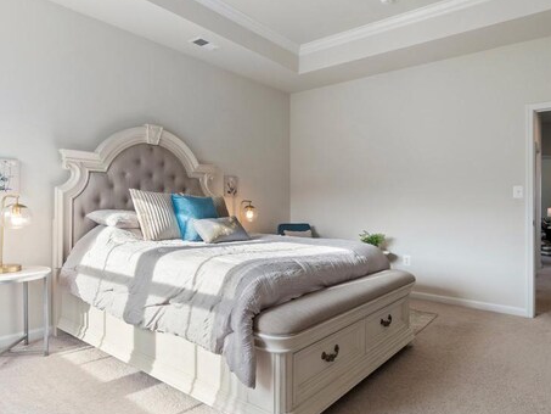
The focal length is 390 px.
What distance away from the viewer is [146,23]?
11.1 ft

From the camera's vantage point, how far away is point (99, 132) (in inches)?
133

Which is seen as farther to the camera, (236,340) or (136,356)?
(136,356)

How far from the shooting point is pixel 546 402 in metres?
1.98

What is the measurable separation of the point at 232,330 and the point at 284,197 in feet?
12.0

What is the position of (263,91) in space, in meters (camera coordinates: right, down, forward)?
(-0.15, -1.46, 4.97)

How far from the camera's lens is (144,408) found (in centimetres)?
200

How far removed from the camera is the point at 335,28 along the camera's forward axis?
13.1 feet

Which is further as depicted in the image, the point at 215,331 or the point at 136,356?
the point at 136,356

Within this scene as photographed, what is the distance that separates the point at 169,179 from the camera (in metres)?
3.79

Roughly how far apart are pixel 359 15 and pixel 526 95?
5.70 ft

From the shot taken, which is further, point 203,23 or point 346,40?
point 346,40

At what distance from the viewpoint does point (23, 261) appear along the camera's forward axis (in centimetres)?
296

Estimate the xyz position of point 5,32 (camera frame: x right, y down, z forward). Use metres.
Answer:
(-1.93, -1.25, 2.87)

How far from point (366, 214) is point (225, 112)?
2.05m

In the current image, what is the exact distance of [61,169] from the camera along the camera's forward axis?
3163mm

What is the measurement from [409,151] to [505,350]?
90.6 inches

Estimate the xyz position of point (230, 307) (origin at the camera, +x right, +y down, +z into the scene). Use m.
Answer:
(-0.20, 0.46, 1.77)

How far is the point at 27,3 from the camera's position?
9.75ft

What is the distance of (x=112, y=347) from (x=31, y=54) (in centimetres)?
224

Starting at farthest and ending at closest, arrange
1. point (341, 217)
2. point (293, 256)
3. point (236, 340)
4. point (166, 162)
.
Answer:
point (341, 217), point (166, 162), point (293, 256), point (236, 340)

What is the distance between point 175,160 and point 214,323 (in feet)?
7.90

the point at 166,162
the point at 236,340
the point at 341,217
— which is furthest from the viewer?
the point at 341,217
